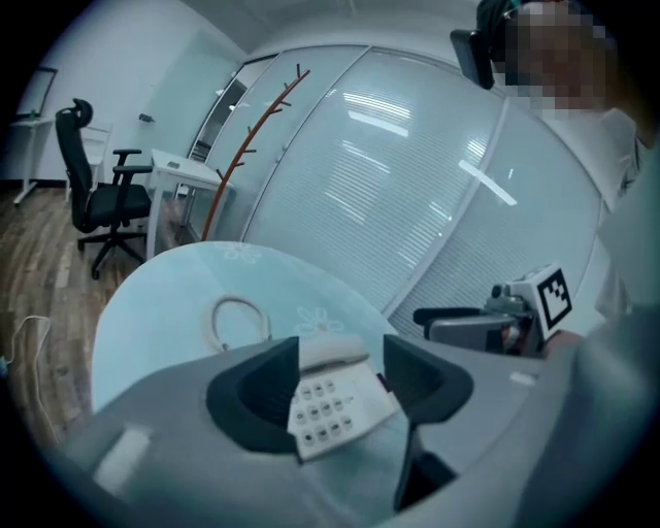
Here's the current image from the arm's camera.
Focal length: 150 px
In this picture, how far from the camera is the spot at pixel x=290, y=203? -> 0.994 metres.
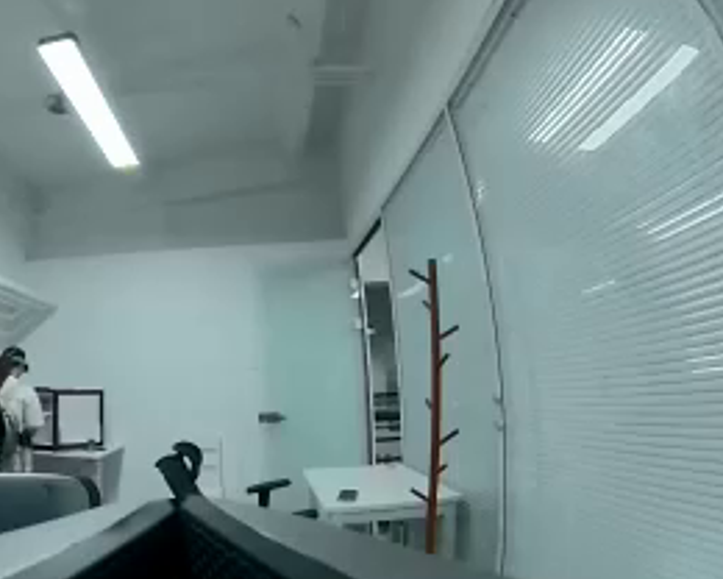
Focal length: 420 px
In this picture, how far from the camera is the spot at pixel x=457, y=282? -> 2.130 metres.
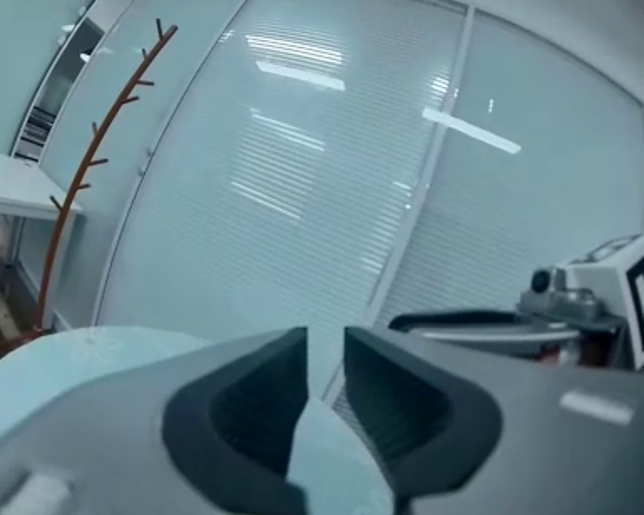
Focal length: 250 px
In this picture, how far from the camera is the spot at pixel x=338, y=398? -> 0.954 metres.
